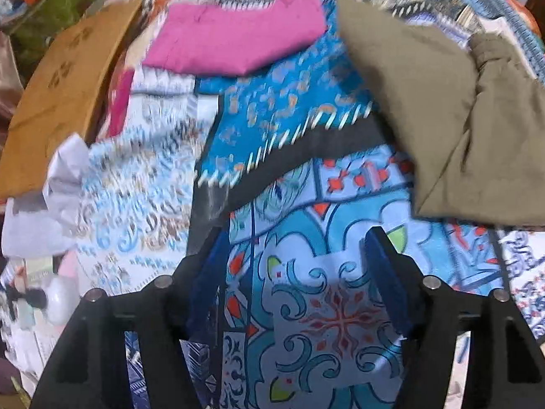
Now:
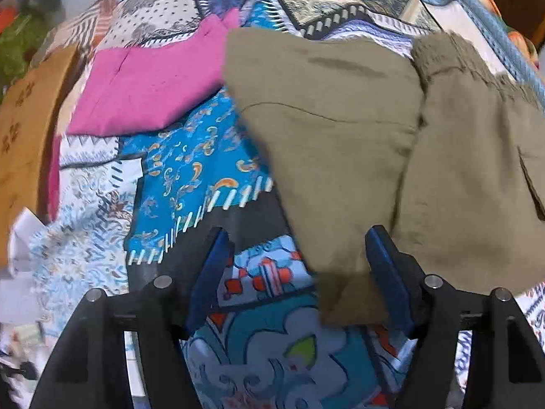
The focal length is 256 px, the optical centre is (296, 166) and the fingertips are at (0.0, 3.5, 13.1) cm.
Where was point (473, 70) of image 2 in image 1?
[514, 62]
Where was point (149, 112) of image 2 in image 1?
[232, 58]
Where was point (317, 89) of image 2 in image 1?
[408, 49]
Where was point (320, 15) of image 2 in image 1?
[395, 5]
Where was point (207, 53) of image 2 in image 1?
[292, 18]
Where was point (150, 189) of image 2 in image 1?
[228, 122]
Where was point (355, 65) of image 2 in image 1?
[434, 42]
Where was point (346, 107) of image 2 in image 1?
[428, 65]
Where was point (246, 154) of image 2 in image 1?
[342, 91]
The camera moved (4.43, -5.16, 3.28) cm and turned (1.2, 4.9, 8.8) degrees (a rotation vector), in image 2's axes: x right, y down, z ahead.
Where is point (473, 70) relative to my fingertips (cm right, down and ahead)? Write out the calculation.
Same point in image 1: (514, 62)
Lens distortion: too large to triangulate
Estimated depth: about 13.9 cm
Right of the camera: about 12.5 cm
Down from the camera: about -6.7 cm
From the fingertips = (right, down, depth) - fingertips = (12.5, -6.7, 13.9) - (0.0, 3.5, 13.1) = (12.5, -10.2, 0.8) cm
Would the fingertips close on that exact spot? no
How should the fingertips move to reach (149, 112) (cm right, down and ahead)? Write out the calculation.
Same point in image 1: (232, 58)
Lens distortion: too large to triangulate
Estimated depth: about 25.7 cm
Right of the camera: about -17.0 cm
Down from the camera: about -6.2 cm
From the fingertips = (right, down, depth) - fingertips = (-17.0, -6.2, 25.7) - (0.0, 3.5, 13.1) = (-17.0, -9.7, 12.6) cm
Would the fingertips close on that exact spot? no
